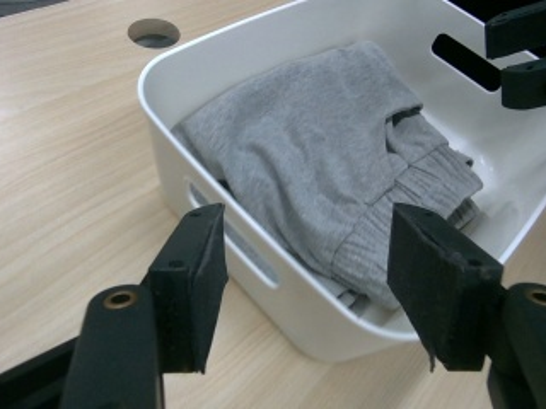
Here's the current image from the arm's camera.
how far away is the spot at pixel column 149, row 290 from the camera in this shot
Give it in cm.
7.0 centimetres.
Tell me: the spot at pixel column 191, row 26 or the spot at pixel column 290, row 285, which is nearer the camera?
The spot at pixel column 290, row 285.
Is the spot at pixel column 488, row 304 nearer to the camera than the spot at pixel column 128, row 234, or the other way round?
The spot at pixel column 488, row 304.
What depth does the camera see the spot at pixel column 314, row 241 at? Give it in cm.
22.3 centimetres.
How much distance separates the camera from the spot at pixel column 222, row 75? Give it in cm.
24.9 centimetres.
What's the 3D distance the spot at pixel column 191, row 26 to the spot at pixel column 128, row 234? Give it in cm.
24.8 centimetres.
